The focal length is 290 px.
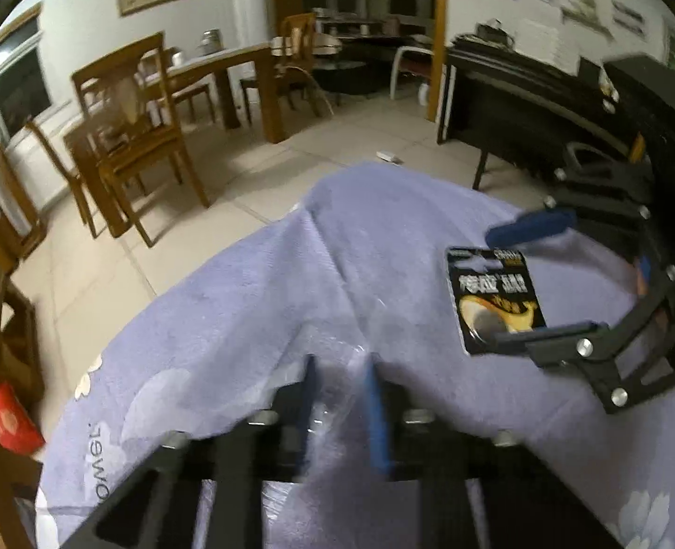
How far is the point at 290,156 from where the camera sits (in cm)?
175.0

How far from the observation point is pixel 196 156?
6.245 feet

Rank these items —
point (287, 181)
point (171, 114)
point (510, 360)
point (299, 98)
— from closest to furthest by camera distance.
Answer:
point (510, 360)
point (171, 114)
point (287, 181)
point (299, 98)

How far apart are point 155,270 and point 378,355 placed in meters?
1.35

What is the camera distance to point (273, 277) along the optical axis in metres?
0.16

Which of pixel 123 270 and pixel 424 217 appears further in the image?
pixel 123 270

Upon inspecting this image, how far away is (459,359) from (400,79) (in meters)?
3.64

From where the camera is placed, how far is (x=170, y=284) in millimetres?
1104

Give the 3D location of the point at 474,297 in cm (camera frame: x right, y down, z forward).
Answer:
(7.6, 1.2, 14.8)

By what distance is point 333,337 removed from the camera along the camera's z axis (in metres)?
0.14

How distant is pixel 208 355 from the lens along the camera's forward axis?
129 millimetres

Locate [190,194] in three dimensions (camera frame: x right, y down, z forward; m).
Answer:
(-0.890, -0.499, 1.555)

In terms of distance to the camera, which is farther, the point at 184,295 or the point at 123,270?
the point at 123,270

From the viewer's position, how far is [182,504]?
0.05m

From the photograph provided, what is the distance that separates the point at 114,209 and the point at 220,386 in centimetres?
175.6

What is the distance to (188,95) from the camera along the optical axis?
206.5 centimetres

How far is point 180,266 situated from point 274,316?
1222 millimetres

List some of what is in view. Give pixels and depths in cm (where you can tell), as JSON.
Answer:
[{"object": "clear plastic wrapper", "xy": [328, 401]}, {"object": "dark piano", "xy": [525, 106], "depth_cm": 136.3}, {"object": "dining table", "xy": [266, 96], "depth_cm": 164.9}]
